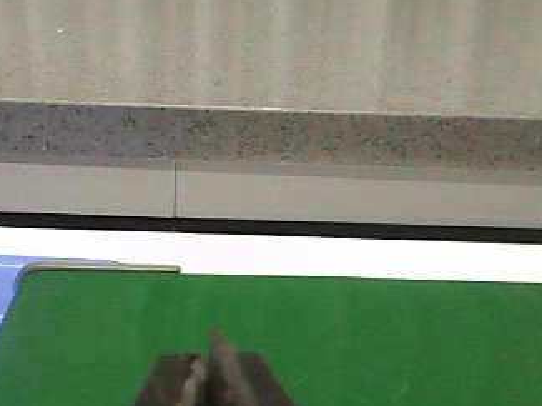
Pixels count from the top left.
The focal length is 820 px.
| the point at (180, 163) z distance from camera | 563 mm |
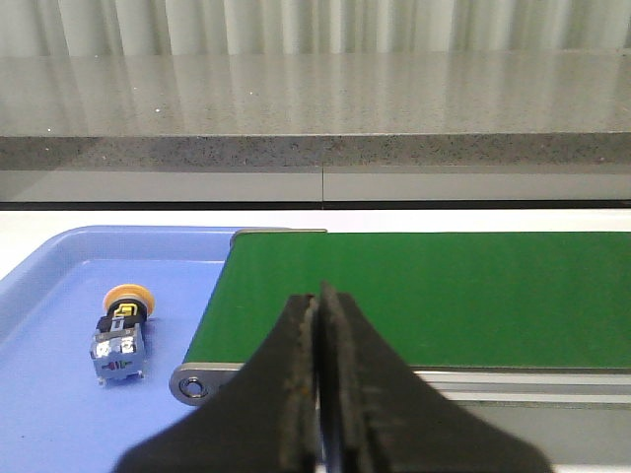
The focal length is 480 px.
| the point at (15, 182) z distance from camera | 589 mm |
